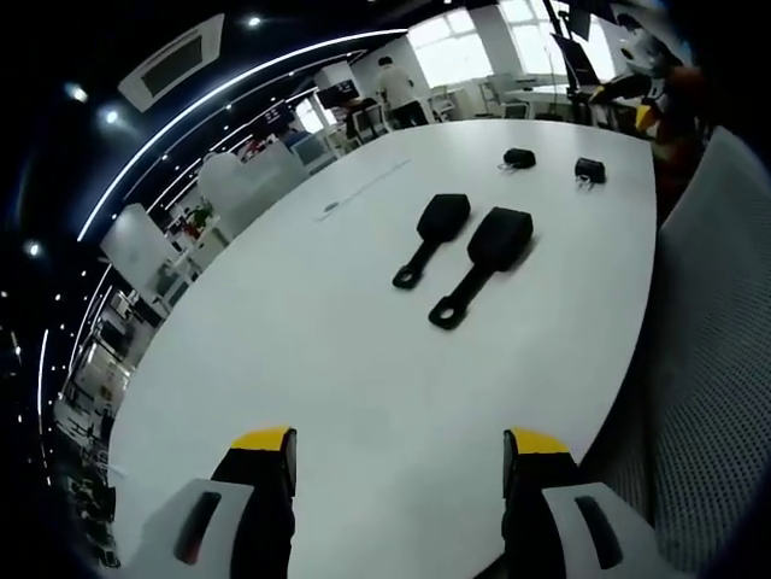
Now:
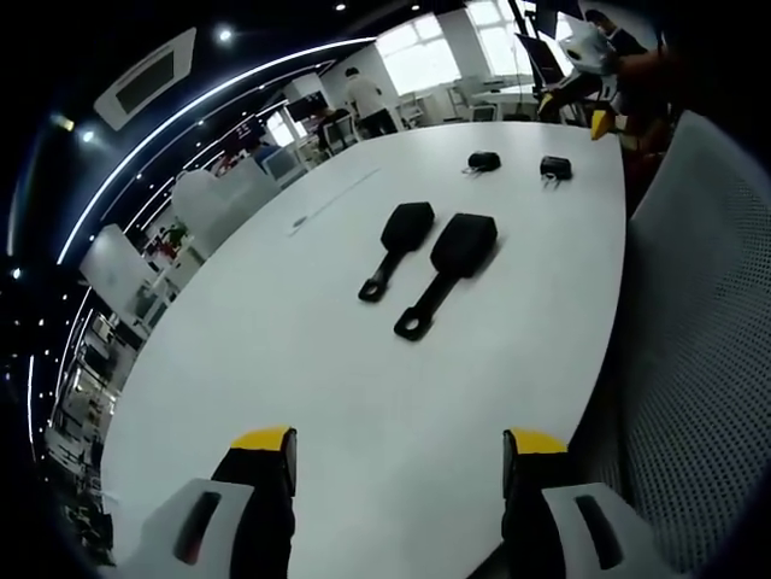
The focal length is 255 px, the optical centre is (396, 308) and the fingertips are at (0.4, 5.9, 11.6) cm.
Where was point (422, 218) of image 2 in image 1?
[458, 210]
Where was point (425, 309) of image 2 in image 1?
[460, 299]
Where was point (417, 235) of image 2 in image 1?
[453, 227]
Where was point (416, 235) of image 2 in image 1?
[452, 226]
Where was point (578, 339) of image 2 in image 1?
[607, 341]
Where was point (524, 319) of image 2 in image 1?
[556, 316]
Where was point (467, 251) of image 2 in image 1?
[504, 245]
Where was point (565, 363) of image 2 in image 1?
[593, 363]
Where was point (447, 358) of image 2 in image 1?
[480, 350]
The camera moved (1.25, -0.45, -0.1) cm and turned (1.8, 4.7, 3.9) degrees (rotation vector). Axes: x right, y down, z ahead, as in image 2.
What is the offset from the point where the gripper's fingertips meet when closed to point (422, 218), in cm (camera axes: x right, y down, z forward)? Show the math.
Same point in image 1: (458, 210)
Lens distortion: small
With the camera's turn undone = (458, 210) rotated by (-1.8, -4.7, -3.9) degrees = (429, 217)
Shift in x = 429 - 422 = 7 px, too small to triangulate
Depth by eye ≈ 30.5 cm
Right of the camera ≈ 3.2 cm
Down from the camera ≈ -11.2 cm
Offset = (right, down, depth) - fingertips = (3.2, -11.2, 30.5) - (0.4, 5.9, 11.6) = (2.8, -17.1, 18.9) cm
Is that point where the fingertips would close? no
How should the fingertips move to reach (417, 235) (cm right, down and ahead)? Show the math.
Same point in image 1: (453, 227)
Lens distortion: small
With the camera's turn undone = (453, 227) rotated by (-1.8, -4.7, -3.9) degrees = (426, 234)
Shift in x = 426 - 417 = 9 px, too small to triangulate
Depth by eye ≈ 30.2 cm
Right of the camera ≈ 2.5 cm
Down from the camera ≈ -8.8 cm
Offset = (right, down, depth) - fingertips = (2.5, -8.8, 30.2) - (0.4, 5.9, 11.6) = (2.1, -14.7, 18.6) cm
Is that point where the fingertips would close? no
